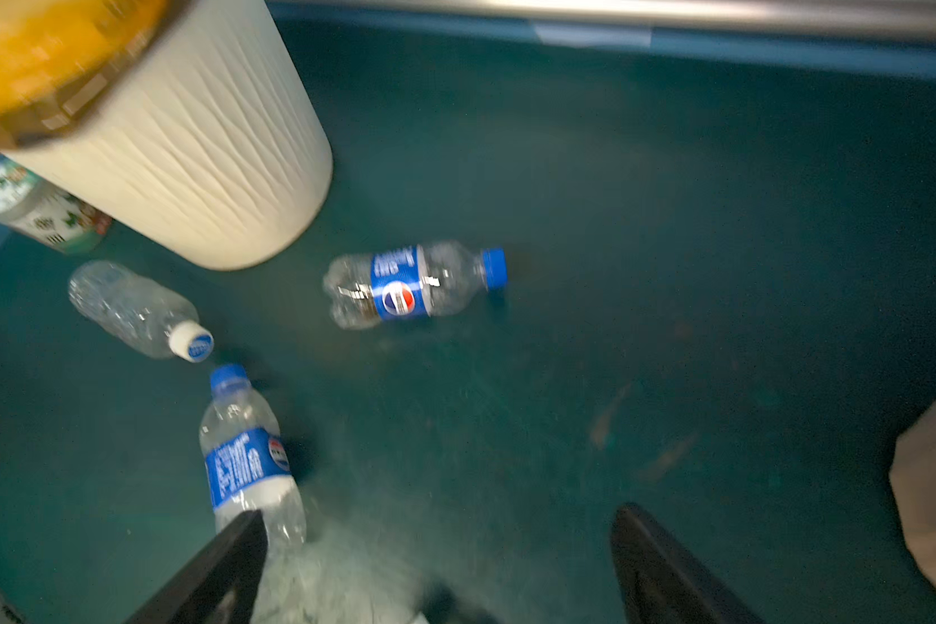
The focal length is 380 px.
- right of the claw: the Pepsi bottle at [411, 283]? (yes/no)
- no
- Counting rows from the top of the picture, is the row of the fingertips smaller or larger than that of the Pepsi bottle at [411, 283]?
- The row number is larger for the fingertips.
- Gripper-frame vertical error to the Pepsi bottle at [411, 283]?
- The gripper should go 2.8 centimeters down.
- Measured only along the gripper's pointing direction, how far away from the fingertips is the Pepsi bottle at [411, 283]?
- Roughly 23.4 centimeters ahead of the tips.
